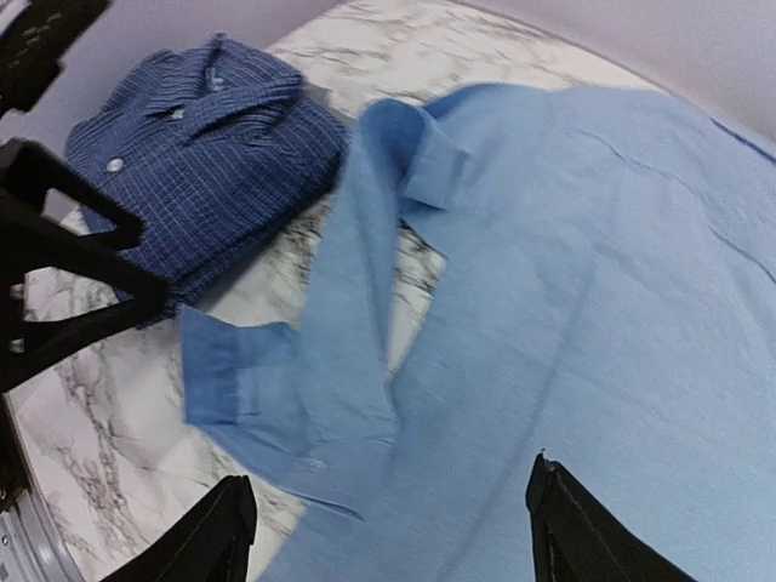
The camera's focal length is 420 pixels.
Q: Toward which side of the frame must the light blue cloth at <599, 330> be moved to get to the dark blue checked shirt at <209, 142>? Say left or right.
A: left
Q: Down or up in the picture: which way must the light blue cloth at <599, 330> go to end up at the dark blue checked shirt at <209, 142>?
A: up
